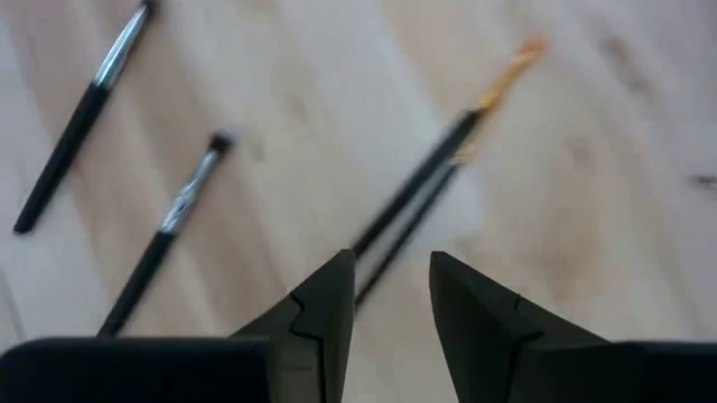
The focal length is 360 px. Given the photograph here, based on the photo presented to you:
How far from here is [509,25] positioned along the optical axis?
0.531 feet

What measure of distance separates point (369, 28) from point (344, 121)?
4.5cm

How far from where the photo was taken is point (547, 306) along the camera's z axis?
0.493 ft

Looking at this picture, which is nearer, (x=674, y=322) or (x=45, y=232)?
(x=674, y=322)

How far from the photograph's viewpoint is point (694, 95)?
0.152 metres

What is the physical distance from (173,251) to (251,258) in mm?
38

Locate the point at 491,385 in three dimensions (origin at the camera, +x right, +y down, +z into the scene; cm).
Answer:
(2.5, 3.4, 6.7)

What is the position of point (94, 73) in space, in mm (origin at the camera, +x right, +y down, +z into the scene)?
(-132, -65, 180)

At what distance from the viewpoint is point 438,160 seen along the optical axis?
15.9 centimetres

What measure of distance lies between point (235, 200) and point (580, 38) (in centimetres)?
17.0

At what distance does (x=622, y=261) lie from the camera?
149 mm

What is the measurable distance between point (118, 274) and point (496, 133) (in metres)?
0.185

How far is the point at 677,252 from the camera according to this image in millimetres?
147

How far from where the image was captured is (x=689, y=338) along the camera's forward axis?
0.144 m

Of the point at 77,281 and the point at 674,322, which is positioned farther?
the point at 77,281

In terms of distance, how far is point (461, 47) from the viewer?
163 mm

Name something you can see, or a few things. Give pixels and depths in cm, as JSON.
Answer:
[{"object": "brush", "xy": [419, 179], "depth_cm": 15.9}]
